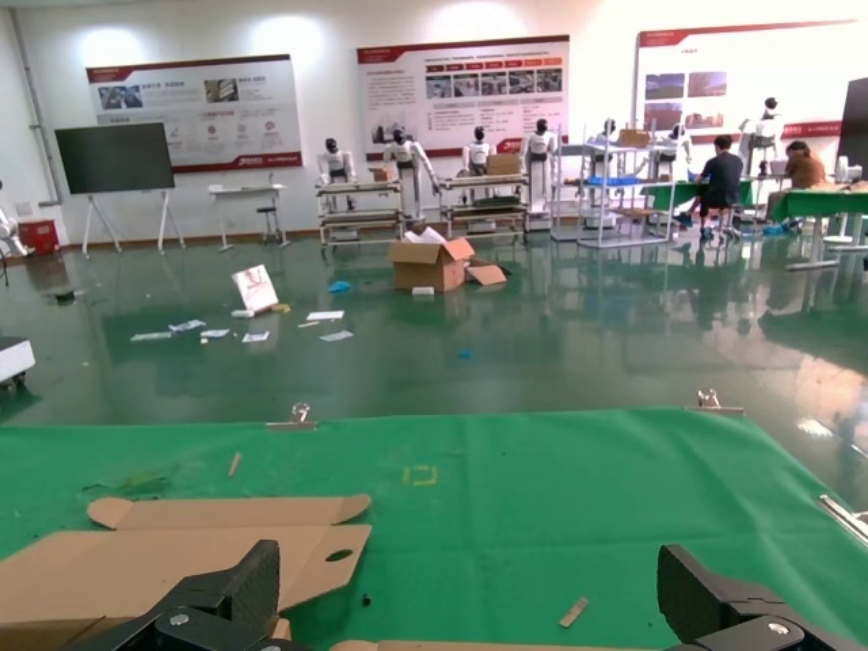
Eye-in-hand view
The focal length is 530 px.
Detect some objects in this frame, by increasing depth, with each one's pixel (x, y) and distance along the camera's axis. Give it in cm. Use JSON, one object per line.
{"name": "brown cardboard box", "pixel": [64, 586], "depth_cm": 43.2}
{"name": "metal binder clip", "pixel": [708, 402], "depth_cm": 76.5}
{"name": "metal binder clip", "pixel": [299, 419], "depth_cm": 79.2}
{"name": "brown cardboard box", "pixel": [438, 266], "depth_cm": 429.2}
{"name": "brown cardboard box", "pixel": [628, 137], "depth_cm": 632.6}
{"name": "wall poster board", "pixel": [716, 79], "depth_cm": 652.2}
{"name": "brown cardboard box", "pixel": [380, 174], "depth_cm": 659.2}
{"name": "brown cardboard box", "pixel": [506, 163], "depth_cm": 666.5}
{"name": "black television screen", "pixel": [122, 158], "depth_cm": 674.1}
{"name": "red box", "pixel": [40, 236], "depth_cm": 678.4}
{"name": "white humanoid robot", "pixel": [539, 148], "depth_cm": 683.5}
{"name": "wall poster board", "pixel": [225, 114], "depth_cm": 686.8}
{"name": "white humanoid robot", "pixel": [408, 155], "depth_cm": 689.7}
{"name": "wall poster board", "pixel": [438, 92], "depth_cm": 692.3}
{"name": "white humanoid robot", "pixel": [335, 166], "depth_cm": 701.6}
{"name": "stool", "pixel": [271, 235], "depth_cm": 741.5}

